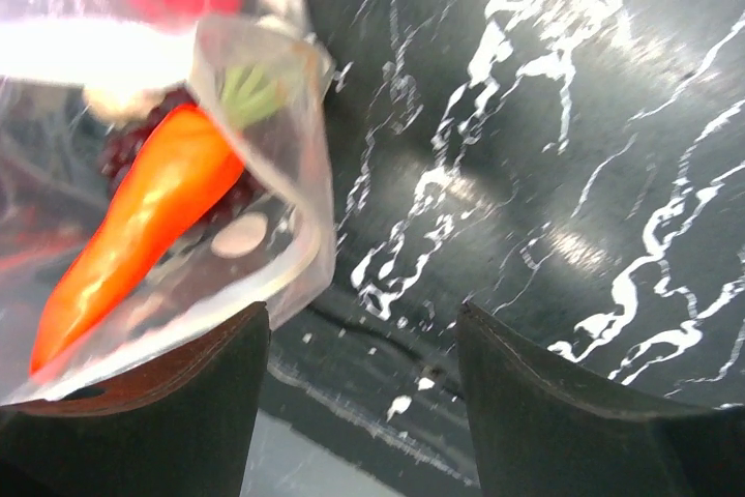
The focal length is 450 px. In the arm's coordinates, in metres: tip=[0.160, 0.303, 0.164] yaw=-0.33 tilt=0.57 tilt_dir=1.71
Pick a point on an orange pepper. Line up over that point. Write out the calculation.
Orange pepper: at (187, 168)
Spot straight below the gripper: (427, 200)
Error right in the picture ≈ -0.089 m
Error up in the picture ≈ 0.036 m
Picture right, in the arm's axes = (cos(yaw), sin(yaw)) = (cos(-0.33), sin(-0.33)) = (0.946, -0.324)
Picture up, in the arm's axes = (-sin(yaw), cos(yaw)) = (0.324, 0.946)
Move = error right × picture right + error up × picture up = -0.089 × (0.946, -0.324) + 0.036 × (0.324, 0.946) = (-0.073, 0.063) m
New position = tip + move = (0.160, 0.303) + (-0.073, 0.063) = (0.087, 0.366) m
Length of the move = √((-0.073)² + 0.063²) = 0.096 m
Lined up already (within 0.02 m)? 0.096 ≥ 0.02, so no
